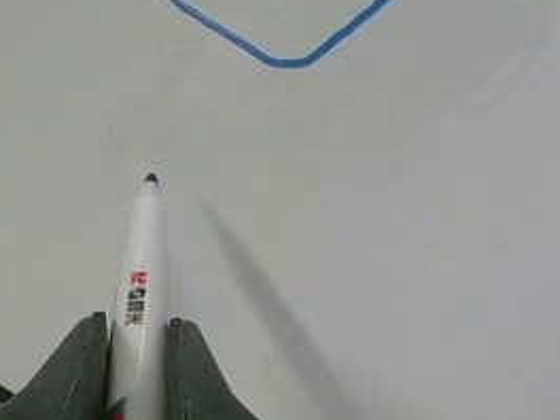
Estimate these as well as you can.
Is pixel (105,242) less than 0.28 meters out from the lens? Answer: Yes
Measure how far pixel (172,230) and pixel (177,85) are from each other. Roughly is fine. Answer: Approx. 0.04 meters
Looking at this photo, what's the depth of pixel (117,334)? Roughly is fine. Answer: Approx. 0.14 meters
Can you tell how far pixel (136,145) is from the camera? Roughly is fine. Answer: Approx. 0.21 meters
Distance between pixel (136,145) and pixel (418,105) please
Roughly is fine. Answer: Approx. 0.07 meters
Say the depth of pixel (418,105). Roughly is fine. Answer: Approx. 0.20 meters
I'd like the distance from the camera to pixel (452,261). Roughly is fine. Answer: Approx. 0.21 meters
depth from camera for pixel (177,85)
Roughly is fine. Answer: Approx. 0.21 meters
